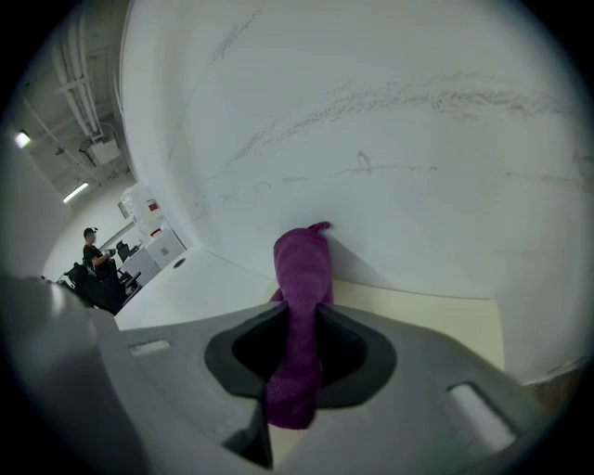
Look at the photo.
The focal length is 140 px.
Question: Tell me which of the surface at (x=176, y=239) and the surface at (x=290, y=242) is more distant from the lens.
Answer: surface at (x=176, y=239)

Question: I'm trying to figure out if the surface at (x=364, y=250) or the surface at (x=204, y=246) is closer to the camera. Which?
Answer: surface at (x=364, y=250)

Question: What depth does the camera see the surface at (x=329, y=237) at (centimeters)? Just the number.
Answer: 12.2

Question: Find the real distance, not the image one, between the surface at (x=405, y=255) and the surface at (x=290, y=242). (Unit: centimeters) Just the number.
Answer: 9.2

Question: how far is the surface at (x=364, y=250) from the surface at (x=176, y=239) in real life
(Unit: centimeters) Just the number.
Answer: 155.3

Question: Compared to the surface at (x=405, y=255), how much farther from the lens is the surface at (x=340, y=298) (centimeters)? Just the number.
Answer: 4.1

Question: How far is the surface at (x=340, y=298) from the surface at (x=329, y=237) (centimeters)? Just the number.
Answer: 6.4

